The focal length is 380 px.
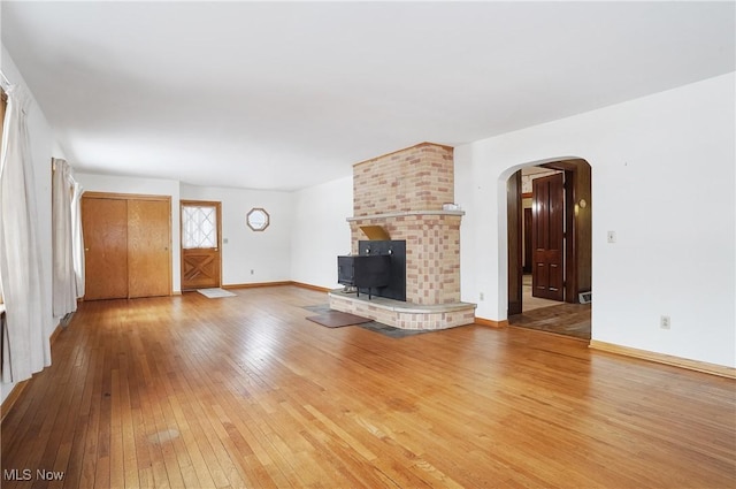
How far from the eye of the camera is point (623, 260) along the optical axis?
3.78 metres

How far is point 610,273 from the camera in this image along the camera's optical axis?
389 centimetres

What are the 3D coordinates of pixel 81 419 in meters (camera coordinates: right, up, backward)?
(-1.85, -1.13, -2.47)

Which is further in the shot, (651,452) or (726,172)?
(726,172)

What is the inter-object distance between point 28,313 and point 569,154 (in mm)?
5012

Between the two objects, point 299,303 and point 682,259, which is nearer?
point 682,259

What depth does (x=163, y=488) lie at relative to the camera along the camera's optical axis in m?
1.76

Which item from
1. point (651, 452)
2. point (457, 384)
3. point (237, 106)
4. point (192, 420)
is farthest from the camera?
point (237, 106)

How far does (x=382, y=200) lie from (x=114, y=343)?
13.1 ft

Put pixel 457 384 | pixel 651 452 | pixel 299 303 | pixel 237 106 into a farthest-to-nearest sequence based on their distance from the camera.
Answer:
pixel 299 303, pixel 237 106, pixel 457 384, pixel 651 452

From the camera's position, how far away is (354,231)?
6.73 metres

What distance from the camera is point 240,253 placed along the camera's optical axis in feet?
31.0

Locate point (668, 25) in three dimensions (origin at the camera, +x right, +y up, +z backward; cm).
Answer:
(190, 138, -242)

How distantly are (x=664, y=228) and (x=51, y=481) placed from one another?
4.70 meters

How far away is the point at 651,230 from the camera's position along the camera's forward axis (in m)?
3.58

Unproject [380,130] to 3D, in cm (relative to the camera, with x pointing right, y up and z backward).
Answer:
(15, 139, -468)

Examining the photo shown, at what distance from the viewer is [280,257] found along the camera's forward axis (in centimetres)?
1005

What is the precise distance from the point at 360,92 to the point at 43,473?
10.9ft

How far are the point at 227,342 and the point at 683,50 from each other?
4875 millimetres

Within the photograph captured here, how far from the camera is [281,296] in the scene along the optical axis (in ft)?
26.1

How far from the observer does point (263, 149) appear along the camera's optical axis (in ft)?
18.3

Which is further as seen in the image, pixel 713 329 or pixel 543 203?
pixel 543 203

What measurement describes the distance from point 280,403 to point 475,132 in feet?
12.6
